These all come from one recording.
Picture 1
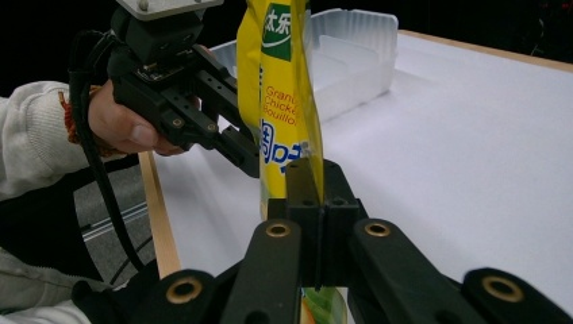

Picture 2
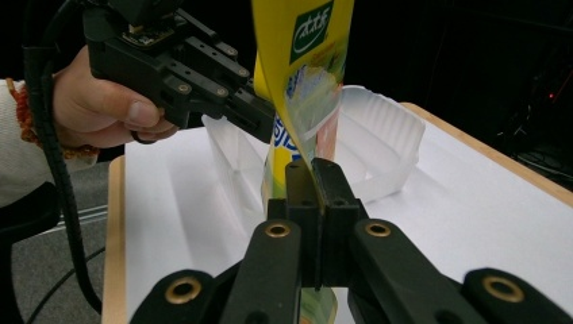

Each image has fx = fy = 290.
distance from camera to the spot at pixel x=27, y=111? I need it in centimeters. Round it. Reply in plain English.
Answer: Maybe 23 cm.
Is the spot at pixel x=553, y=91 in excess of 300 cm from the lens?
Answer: Nope
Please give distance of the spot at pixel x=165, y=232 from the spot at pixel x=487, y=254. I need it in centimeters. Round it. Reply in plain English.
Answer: Straight line: 34 cm.
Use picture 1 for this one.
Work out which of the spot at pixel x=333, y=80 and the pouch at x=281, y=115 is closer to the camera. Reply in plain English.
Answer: Going with the pouch at x=281, y=115.
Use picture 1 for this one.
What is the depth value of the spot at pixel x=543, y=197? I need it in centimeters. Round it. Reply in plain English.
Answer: The spot at pixel x=543, y=197 sits about 24 cm away.
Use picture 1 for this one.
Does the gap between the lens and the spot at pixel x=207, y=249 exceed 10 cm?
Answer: Yep
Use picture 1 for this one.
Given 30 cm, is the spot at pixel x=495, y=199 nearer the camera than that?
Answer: Yep
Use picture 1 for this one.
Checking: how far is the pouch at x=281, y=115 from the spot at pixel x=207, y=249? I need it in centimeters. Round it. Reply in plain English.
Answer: Roughly 17 cm in a straight line.
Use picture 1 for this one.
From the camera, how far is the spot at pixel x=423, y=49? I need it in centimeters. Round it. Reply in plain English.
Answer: Maybe 51 cm.
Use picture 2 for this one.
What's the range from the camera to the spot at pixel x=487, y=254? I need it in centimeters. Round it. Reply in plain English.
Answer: Roughly 30 cm.
